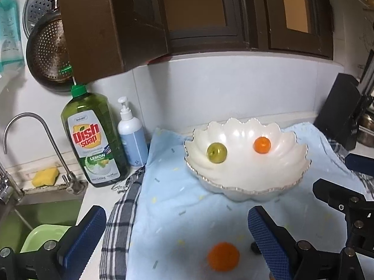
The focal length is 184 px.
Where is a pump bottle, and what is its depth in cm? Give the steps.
Location: (131, 131)
Opposite edges: (120, 135), (143, 128)
Apparent size = sqrt((143 - 120)^2 + (135 - 128)^2) = 24 px
True size: about 5.8 cm
Distance = focal length * true size / apparent size = 184 * 5.8 / 24 = 44.5 cm
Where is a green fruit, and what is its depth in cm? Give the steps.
Location: (216, 153)
Opposite edges: (206, 153), (227, 153)
Apparent size = 227 - 206 = 21 px
True size: about 4.9 cm
Distance = focal length * true size / apparent size = 184 * 4.9 / 21 = 42.9 cm
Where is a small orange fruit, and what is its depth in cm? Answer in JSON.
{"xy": [262, 144], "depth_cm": 42.5}
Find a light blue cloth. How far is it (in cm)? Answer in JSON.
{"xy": [179, 221], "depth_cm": 31.5}
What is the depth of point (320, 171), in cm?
35.4
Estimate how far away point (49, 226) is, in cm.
47.1
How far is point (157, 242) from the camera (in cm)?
28.4
